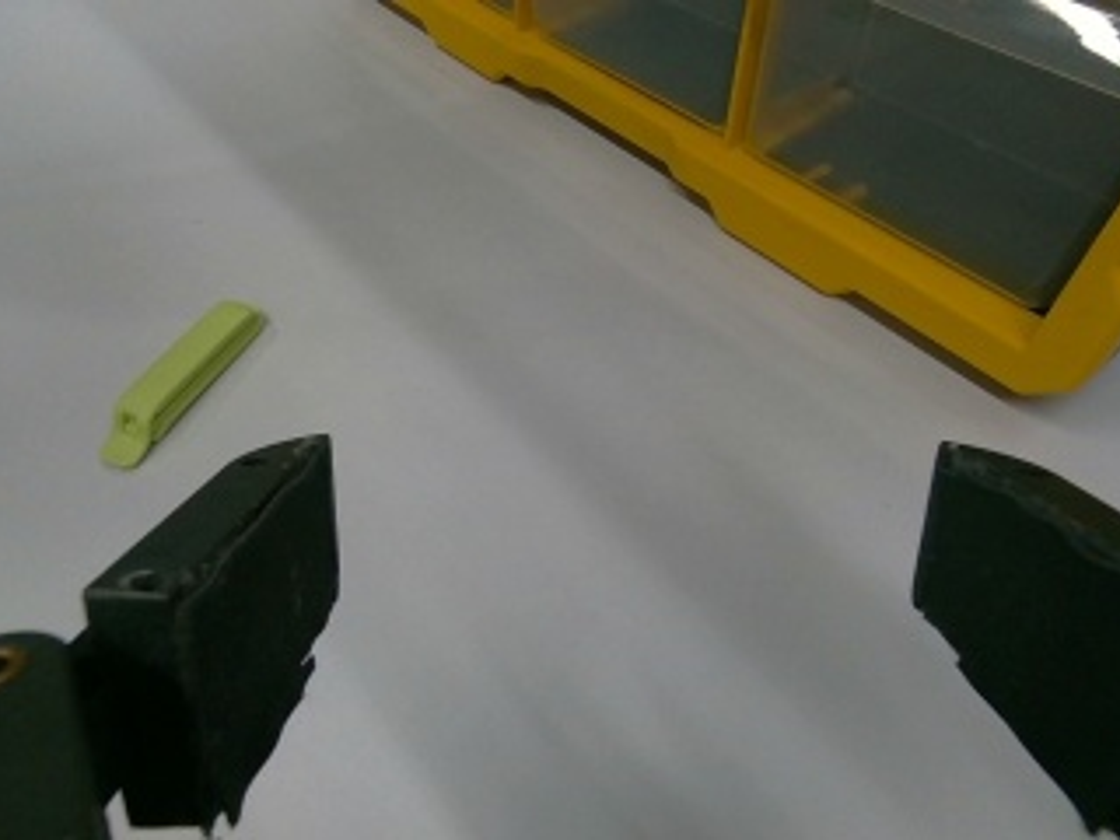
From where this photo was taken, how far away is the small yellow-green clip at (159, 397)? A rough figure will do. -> 23 cm
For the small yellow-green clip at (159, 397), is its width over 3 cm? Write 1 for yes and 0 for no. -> 0
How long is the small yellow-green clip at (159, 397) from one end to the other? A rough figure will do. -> 6 cm
